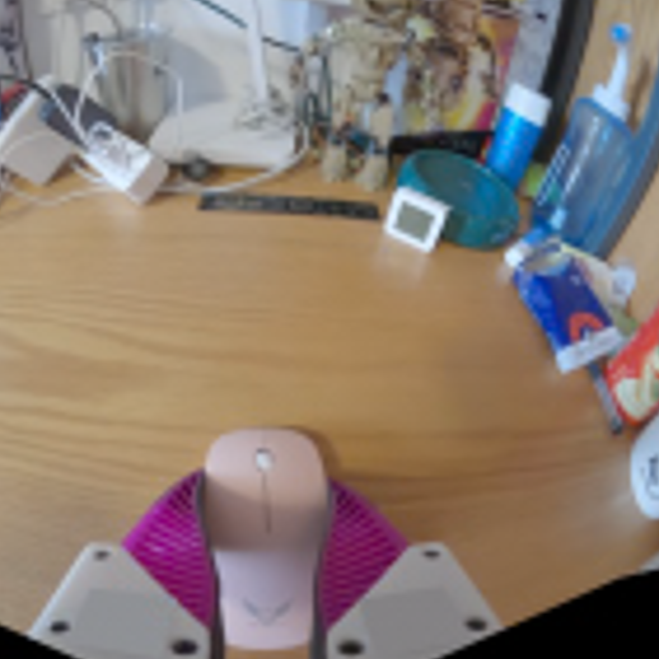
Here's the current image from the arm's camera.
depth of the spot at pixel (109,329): 23.7 cm.
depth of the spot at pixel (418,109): 37.8 cm.
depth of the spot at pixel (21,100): 32.9 cm.
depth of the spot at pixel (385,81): 30.9 cm.
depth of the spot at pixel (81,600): 6.3 cm.
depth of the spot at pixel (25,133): 26.6 cm.
